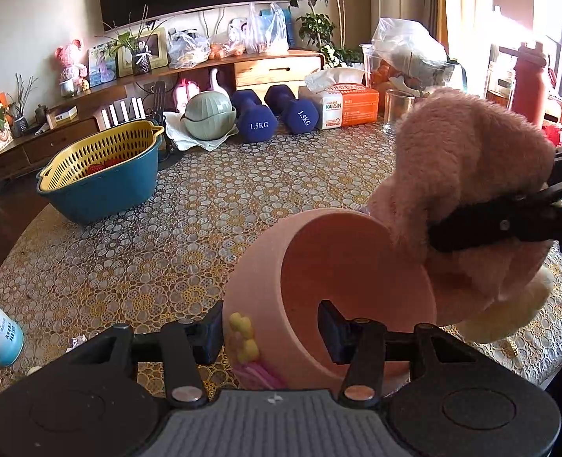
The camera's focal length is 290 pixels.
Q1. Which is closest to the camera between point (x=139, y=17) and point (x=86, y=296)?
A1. point (x=86, y=296)

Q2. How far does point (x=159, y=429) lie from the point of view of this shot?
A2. about 4.4 cm

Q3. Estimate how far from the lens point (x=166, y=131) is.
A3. about 41.4 cm

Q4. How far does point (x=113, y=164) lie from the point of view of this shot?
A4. about 39.8 cm

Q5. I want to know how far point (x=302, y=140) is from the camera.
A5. about 47.8 cm

